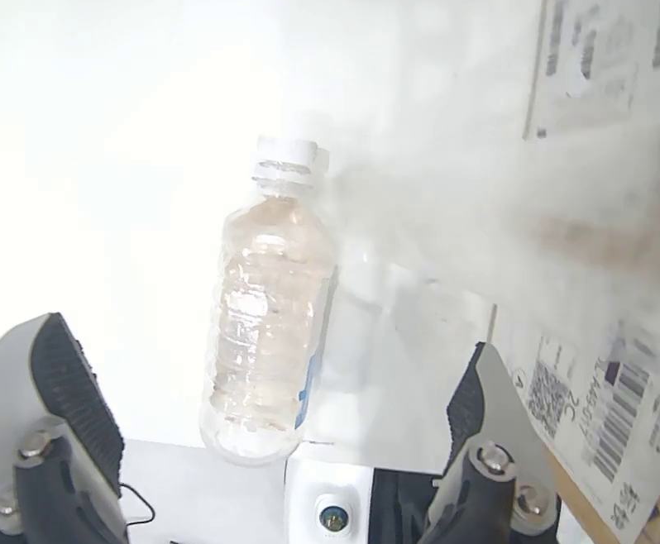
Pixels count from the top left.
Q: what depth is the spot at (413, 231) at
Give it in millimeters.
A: roughly 245 millimeters
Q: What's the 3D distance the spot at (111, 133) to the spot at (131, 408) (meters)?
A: roughly 0.195 meters
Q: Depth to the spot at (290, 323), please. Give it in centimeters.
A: roughly 20.4 centimeters
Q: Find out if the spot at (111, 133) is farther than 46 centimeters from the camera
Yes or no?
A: no
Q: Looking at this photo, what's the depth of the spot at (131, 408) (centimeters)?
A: roughly 27.7 centimeters
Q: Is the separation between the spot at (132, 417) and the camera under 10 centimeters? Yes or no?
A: no
